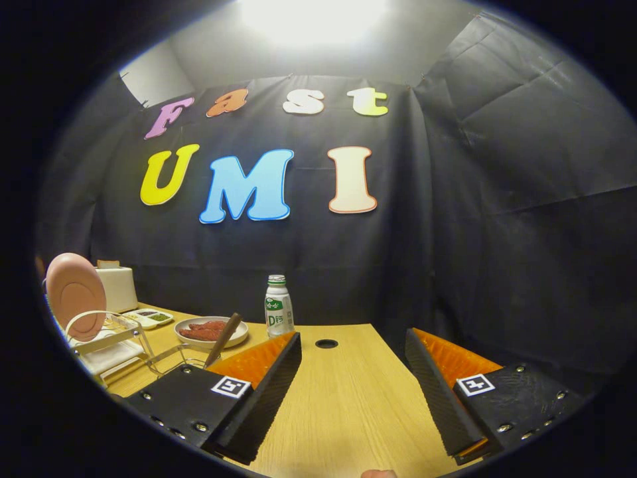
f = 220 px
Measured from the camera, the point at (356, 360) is 344 millimeters away.
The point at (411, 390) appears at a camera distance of 207 millimeters.
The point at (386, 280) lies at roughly 674 millimeters from the camera.
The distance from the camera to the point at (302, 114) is 783 millimeters.
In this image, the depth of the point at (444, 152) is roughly 616 millimeters.
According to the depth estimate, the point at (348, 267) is 680 millimeters from the camera.
